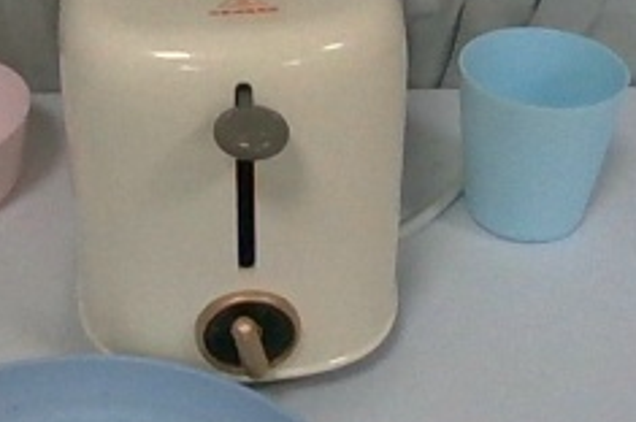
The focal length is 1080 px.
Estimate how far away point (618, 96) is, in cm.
46.5
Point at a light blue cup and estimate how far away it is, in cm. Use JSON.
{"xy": [515, 174], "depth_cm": 49.0}
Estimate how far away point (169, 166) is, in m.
0.374
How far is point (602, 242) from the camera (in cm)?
51.5
